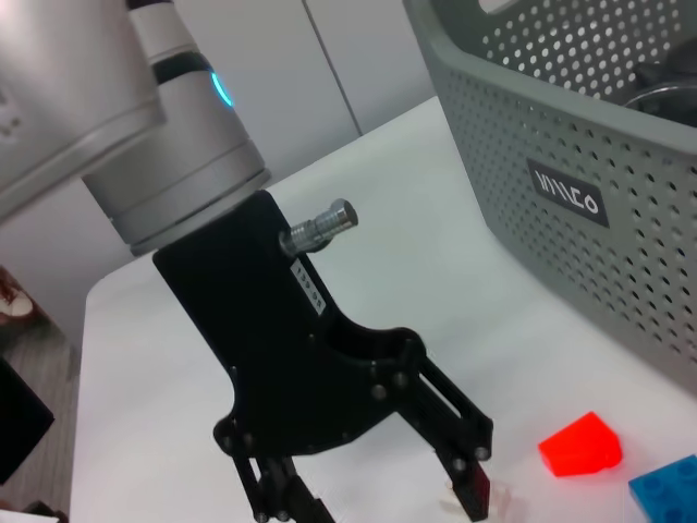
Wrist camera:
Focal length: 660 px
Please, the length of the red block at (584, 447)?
I'd put the red block at (584, 447) at 33 millimetres.
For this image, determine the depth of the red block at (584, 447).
Around 299 millimetres.
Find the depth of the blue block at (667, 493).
273 millimetres from the camera.
